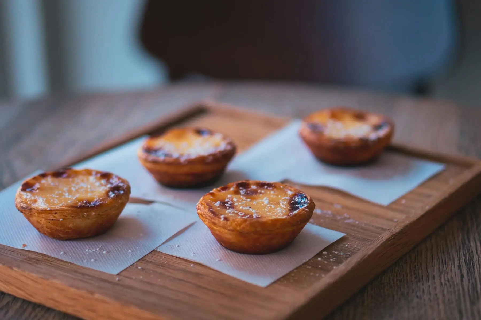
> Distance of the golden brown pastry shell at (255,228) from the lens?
about 54.2 centimeters
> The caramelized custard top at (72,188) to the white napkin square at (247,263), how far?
about 13.6 centimeters
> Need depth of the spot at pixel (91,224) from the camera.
about 56.8 centimeters
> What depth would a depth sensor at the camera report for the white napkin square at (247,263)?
about 54.7 centimeters
